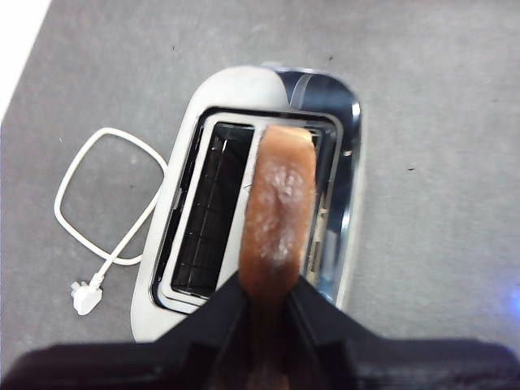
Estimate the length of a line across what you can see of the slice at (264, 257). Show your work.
Real size ≈ 1.7 cm
Endpoints: (239, 254), (302, 262)
Size in pixels = √((302 - 239)² + (262 - 254)²) = 64 px
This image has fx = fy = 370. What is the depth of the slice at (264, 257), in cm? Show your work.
Depth = focal length · real size / size in pixels = 370 · 1.7 / 64 = 9.8 cm
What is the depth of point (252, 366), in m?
0.107
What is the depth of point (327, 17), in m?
0.523
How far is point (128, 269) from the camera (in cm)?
49.8
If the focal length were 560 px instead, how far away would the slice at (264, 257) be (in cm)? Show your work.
Depth = focal length · real size / size in pixels = 560 · 1.7 / 64 = 14.9 cm
